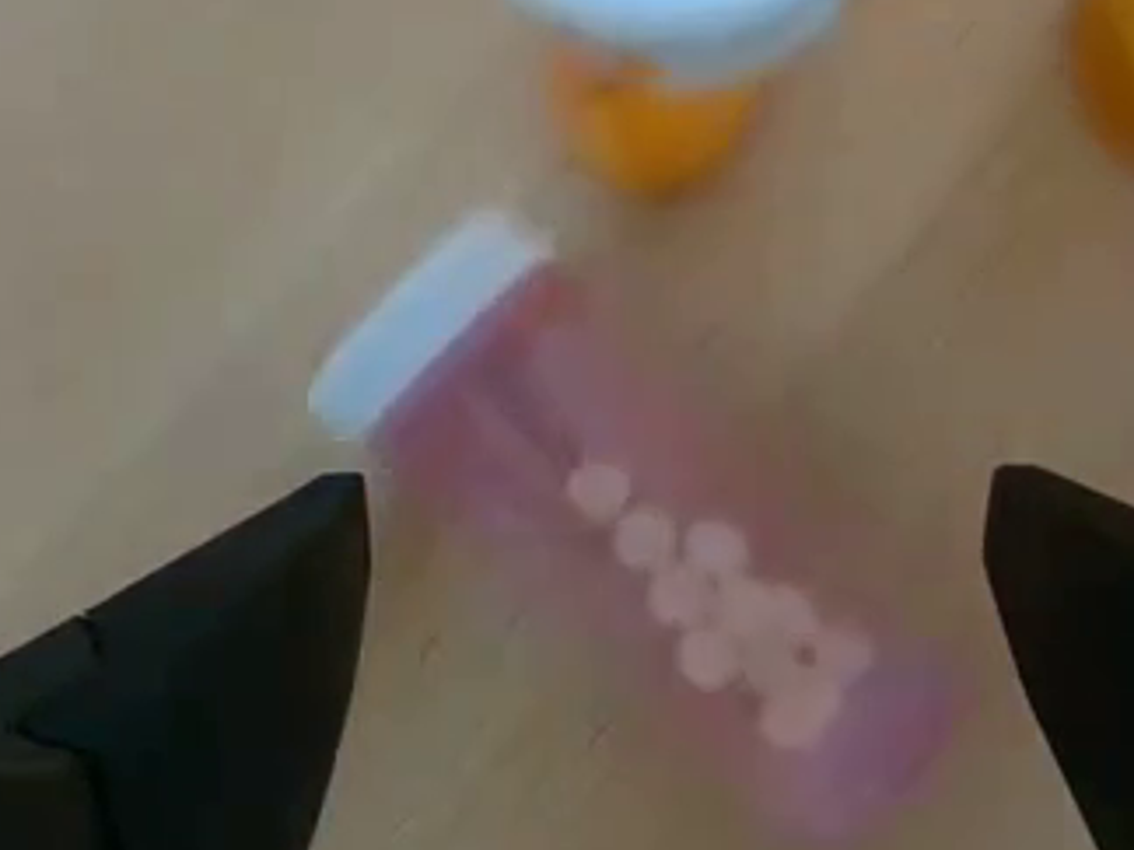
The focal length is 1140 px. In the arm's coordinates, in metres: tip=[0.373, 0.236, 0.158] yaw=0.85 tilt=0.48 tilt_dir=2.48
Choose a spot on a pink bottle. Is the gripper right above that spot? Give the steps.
Pink bottle: pixel (635, 522)
Spot straight below the gripper: (671, 519)
Error right in the picture: about -0.004 m
Error up in the picture: about 0.000 m
Picture right, in the arm's axes = (cos(yaw), sin(yaw)) = (cos(0.85), sin(0.85)) = (0.660, 0.751)
Picture up, in the arm's axes = (-sin(yaw), cos(yaw)) = (-0.751, 0.660)
Move = error right * picture right + error up * picture up = -0.004 * (0.660, 0.751) + 0.000 * (-0.751, 0.660) = (-0.003, -0.003) m
Target = tip + move = (0.373, 0.236) + (-0.003, -0.003) = (0.370, 0.233) m
Length of the move = sqrt((-0.003)^2 + (-0.003)^2) = 0.004 m
Lined up (within 0.02 m)? 0.004 < 0.02, so yes
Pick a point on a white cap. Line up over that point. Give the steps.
White cap: pixel (495, 250)
Spot straight below the gripper: (671, 519)
Error right in the picture: about -0.019 m
Error up in the picture: about 0.029 m
Picture right, in the arm's axes = (cos(yaw), sin(yaw)) = (cos(0.85), sin(0.85)) = (0.660, 0.751)
Picture up, in the arm's axes = (-sin(yaw), cos(yaw)) = (-0.751, 0.660)
Move = error right * picture right + error up * picture up = -0.019 * (0.660, 0.751) + 0.029 * (-0.751, 0.660) = (-0.034, 0.005) m
Target = tip + move = (0.373, 0.236) + (-0.034, 0.005) = (0.339, 0.241) m
Length of the move = sqrt((-0.034)^2 + 0.005^2) = 0.034 m
Lined up before the move (within 0.02 m)? 0.034 >= 0.02, so no
